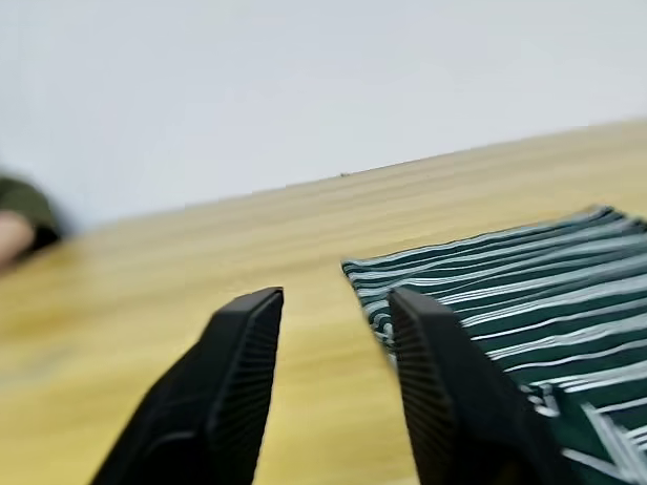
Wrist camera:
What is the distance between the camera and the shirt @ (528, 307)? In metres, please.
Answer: 0.233
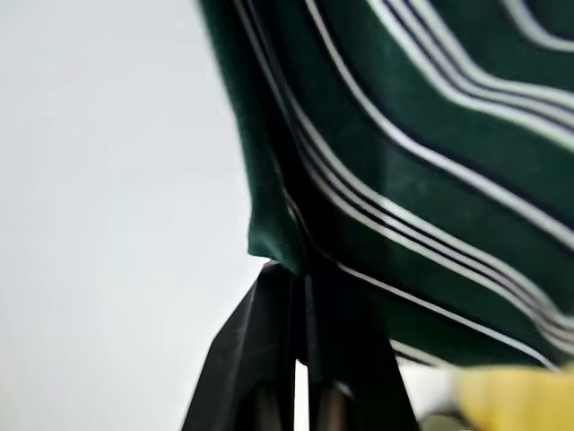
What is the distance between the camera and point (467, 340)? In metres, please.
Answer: 0.101
